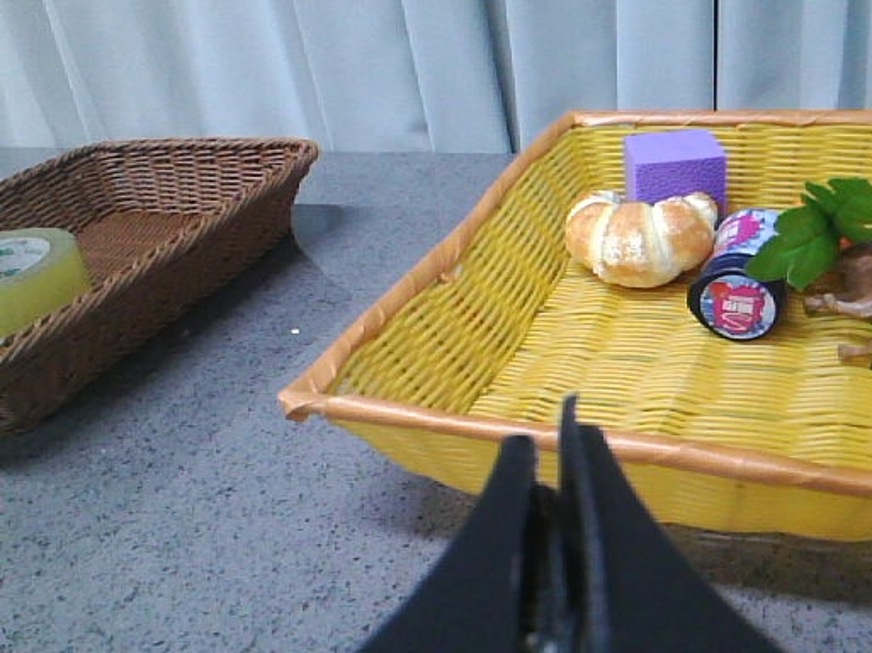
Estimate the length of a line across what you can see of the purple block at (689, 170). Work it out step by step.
Real size ≈ 6.3 cm
Edges: (626, 170), (726, 170)
Apparent size = 726 - 626 = 100 px
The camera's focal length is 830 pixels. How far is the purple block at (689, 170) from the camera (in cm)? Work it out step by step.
Depth = focal length · real size / apparent size = 830 · 6.3 / 100 = 52.3 cm
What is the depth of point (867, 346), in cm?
43.4
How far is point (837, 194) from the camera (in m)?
0.425
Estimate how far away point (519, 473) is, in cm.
9.8
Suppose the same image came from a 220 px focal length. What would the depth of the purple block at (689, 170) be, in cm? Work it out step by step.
Depth = focal length · real size / apparent size = 220 · 6.3 / 100 = 13.9 cm
